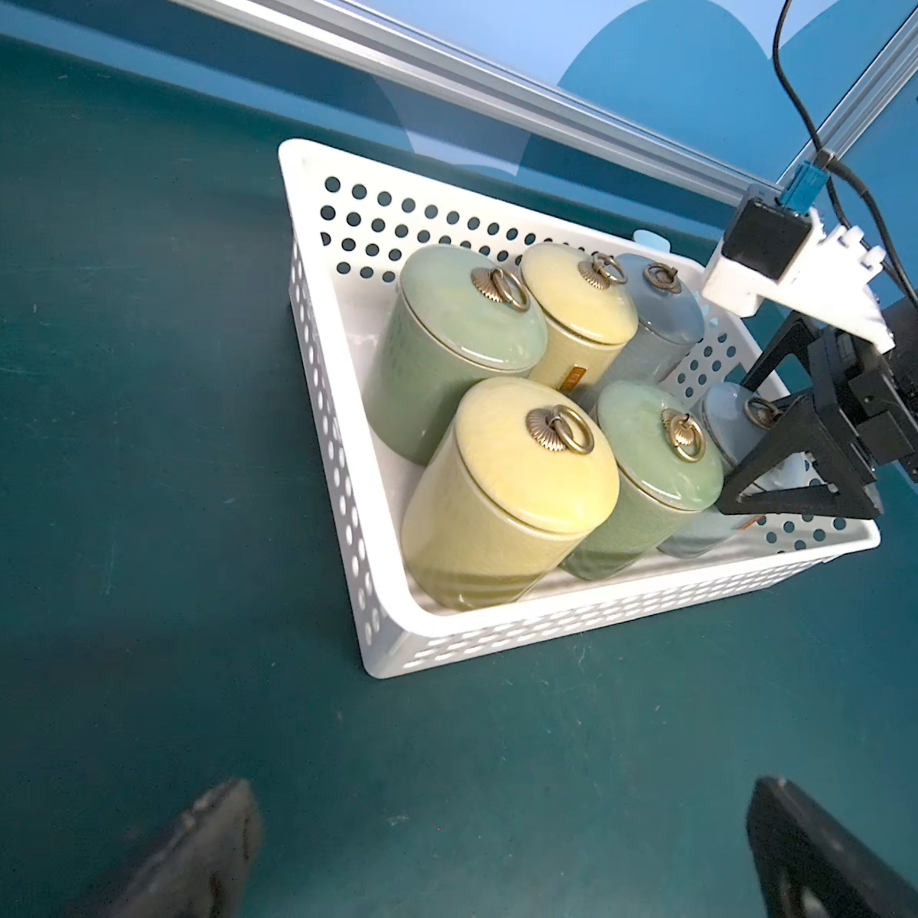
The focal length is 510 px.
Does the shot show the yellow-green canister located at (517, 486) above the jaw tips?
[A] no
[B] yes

B

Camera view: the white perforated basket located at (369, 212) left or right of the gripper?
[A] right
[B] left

B

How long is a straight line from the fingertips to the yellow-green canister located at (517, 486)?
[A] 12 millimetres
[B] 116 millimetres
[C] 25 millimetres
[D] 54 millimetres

B

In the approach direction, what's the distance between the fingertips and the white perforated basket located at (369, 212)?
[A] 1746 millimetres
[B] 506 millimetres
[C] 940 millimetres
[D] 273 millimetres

D

